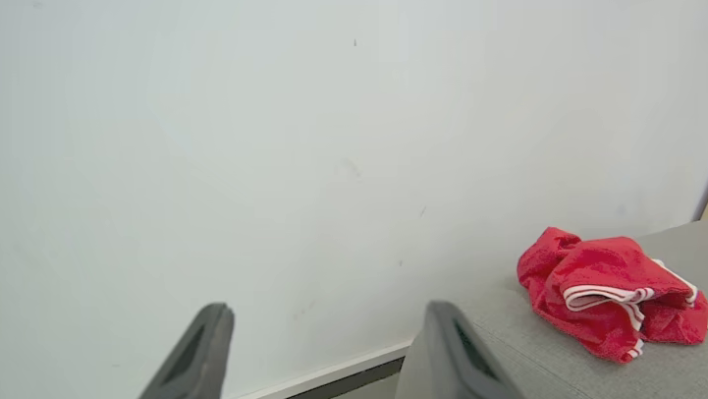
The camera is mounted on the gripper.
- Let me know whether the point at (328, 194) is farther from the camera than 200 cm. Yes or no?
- No.
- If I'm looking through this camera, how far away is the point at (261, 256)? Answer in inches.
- 25.9 in.
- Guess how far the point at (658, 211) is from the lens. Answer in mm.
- 1389 mm.
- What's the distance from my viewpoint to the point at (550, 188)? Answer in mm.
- 1027 mm.
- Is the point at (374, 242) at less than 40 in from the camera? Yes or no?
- Yes.
